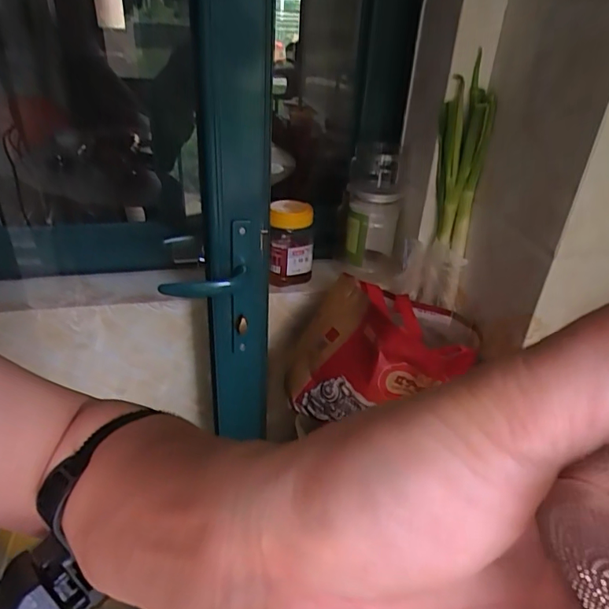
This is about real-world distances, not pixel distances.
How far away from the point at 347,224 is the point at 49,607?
85.3 cm

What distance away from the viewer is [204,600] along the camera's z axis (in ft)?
0.399

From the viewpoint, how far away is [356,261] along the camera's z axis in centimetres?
100.4

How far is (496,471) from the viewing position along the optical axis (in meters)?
0.092

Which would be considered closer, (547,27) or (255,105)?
(547,27)

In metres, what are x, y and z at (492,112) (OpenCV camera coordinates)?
(0.286, -0.294, 0.754)

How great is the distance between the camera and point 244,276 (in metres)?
0.664

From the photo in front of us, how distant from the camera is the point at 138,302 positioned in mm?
895

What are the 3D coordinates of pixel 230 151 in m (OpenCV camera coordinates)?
(-0.170, -0.354, 1.133)

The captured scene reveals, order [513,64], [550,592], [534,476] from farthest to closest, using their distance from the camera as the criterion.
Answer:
[513,64] > [550,592] > [534,476]

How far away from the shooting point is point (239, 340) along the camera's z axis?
0.751 m

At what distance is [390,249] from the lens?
103.3 cm

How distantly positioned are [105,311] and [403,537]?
879mm

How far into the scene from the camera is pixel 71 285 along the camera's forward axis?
938mm

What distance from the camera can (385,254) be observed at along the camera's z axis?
102.2 centimetres

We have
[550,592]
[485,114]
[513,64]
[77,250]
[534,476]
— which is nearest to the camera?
[534,476]

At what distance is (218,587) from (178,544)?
2.9 centimetres

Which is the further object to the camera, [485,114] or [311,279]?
[311,279]

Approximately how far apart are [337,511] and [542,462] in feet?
0.135

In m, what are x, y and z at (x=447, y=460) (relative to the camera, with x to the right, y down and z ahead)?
(0.028, 0.030, 0.095)

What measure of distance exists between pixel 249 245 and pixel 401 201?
0.354 metres

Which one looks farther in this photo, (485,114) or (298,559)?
(485,114)

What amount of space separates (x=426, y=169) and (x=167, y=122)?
2.591 feet
